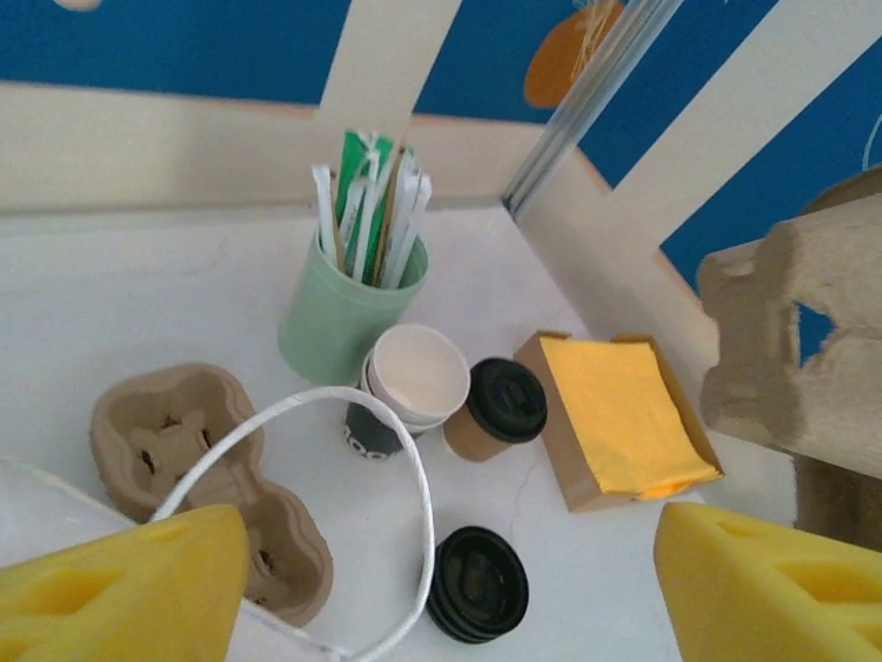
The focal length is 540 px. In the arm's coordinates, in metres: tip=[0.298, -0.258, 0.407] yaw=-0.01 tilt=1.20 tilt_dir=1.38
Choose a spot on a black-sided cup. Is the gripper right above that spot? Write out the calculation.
Black-sided cup: at (407, 393)
Where the gripper would land: below the picture
Offset right in the picture ≈ 0.085 m
Offset up in the picture ≈ 0.209 m
Picture right, in the arm's axes = (cos(yaw), sin(yaw)) = (cos(-0.01), sin(-0.01)) = (1.000, -0.010)
Picture up, in the arm's axes = (-sin(yaw), cos(yaw)) = (0.010, 1.000)
Move = offset right · picture right + offset up · picture up = 0.085 · (1.000, -0.010) + 0.209 · (0.010, 1.000) = (0.087, 0.208) m
Target = tip + move = (0.298, -0.258) + (0.087, 0.208) = (0.385, -0.050) m
Length of the move = √(0.087² + 0.208²) = 0.225 m
Lined up (within 0.02 m)? 0.225 ≥ 0.02, so no
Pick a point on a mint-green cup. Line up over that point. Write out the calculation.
Mint-green cup: at (346, 317)
Where the gripper would land: below the picture
Offset right in the picture ≈ 0.030 m
Offset up in the picture ≈ 0.281 m
Picture right, in the arm's axes = (cos(yaw), sin(yaw)) = (cos(-0.01), sin(-0.01)) = (1.000, -0.010)
Picture up, in the arm's axes = (-sin(yaw), cos(yaw)) = (0.010, 1.000)
Move = offset right · picture right + offset up · picture up = 0.030 · (1.000, -0.010) + 0.281 · (0.010, 1.000) = (0.033, 0.281) m
Target = tip + move = (0.298, -0.258) + (0.033, 0.281) = (0.331, 0.023) m
Length of the move = √(0.033² + 0.281²) = 0.283 m
Lined up already (within 0.02 m)? 0.283 ≥ 0.02, so no
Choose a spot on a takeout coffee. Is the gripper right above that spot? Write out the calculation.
Takeout coffee: at (496, 408)
Where the gripper would land: below the picture
Offset right in the picture ≈ 0.182 m
Offset up in the picture ≈ 0.236 m
Picture right, in the arm's axes = (cos(yaw), sin(yaw)) = (cos(-0.01), sin(-0.01)) = (1.000, -0.010)
Picture up, in the arm's axes = (-sin(yaw), cos(yaw)) = (0.010, 1.000)
Move = offset right · picture right + offset up · picture up = 0.182 · (1.000, -0.010) + 0.236 · (0.010, 1.000) = (0.184, 0.234) m
Target = tip + move = (0.298, -0.258) + (0.184, 0.234) = (0.482, -0.024) m
Length of the move = √(0.184² + 0.234²) = 0.298 m
Lined up (within 0.02 m)? 0.298 ≥ 0.02, so no
